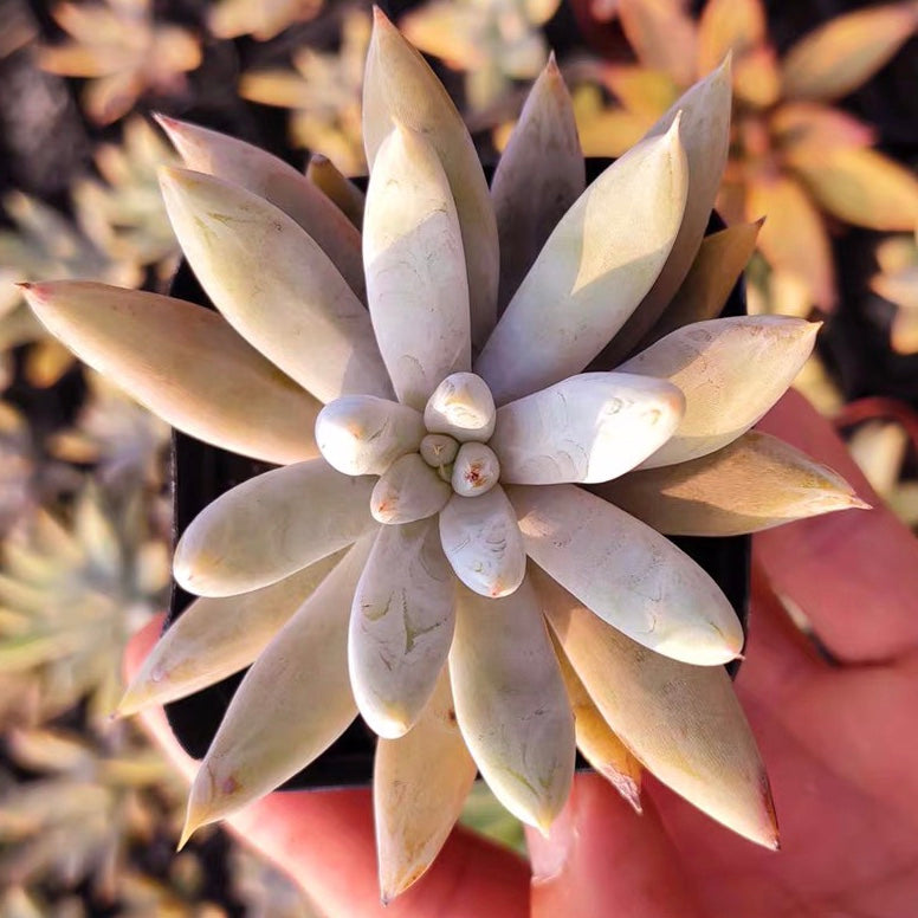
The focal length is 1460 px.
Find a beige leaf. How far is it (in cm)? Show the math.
Location: (181, 366)
Edge pixels: (30, 285), (314, 441)
Apparent span = √((314 − 30)² + (441 − 285)²) = 324 px
Real span ≈ 4.1 cm
Distance = focal length × real span ÷ apparent span = 1460 × 4.1 ÷ 324 = 18.5 cm
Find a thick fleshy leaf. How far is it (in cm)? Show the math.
Location: (451, 142)
Edge pixels: (375, 10), (493, 322)
Apparent span = √((493 − 375)² + (322 − 10)²) = 334 px
Real span ≈ 4.2 cm
Distance = focal length × real span ÷ apparent span = 1460 × 4.2 ÷ 334 = 18.4 cm
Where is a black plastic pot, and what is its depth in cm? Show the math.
Location: (359, 738)
Edge pixels: (169, 611), (747, 540)
Apparent span = √((747 − 169)² + (611 − 540)²) = 582 px
Real span ≈ 8.4 cm
Distance = focal length × real span ÷ apparent span = 1460 × 8.4 ÷ 582 = 21.1 cm
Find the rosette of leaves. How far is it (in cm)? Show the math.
Location: (465, 457)
Edge pixels: (382, 19), (524, 818)
Apparent span = √((524 − 382)² + (818 − 19)²) = 812 px
Real span ≈ 9.8 cm
Distance = focal length × real span ÷ apparent span = 1460 × 9.8 ÷ 812 = 17.6 cm
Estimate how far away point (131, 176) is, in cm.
29.2
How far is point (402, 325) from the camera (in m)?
0.174
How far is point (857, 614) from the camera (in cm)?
25.8
